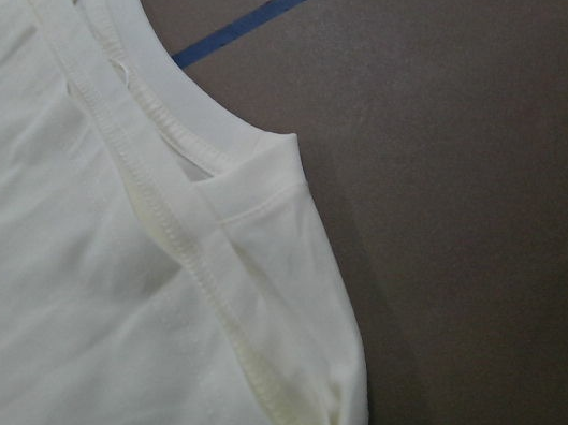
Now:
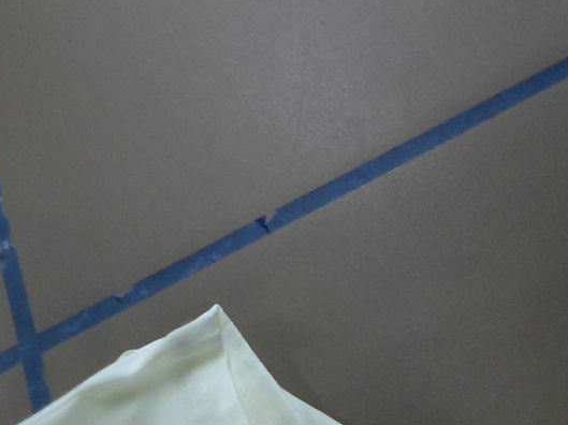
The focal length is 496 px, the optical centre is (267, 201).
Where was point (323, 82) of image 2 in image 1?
out of view
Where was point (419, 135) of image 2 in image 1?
out of view
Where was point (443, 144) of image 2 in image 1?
out of view
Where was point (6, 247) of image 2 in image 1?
out of view
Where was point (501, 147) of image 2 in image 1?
out of view
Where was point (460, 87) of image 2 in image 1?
out of view
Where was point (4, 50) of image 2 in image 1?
out of view
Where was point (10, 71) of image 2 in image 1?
out of view
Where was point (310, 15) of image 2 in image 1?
out of view
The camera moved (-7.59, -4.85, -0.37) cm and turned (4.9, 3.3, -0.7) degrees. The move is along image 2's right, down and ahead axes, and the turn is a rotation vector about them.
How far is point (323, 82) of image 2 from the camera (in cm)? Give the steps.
In image 1: out of view, so can't triangulate
Estimated depth ~ 27.6 cm
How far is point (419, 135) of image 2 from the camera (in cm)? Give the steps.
In image 1: out of view, so can't triangulate
Estimated depth ~ 24.9 cm
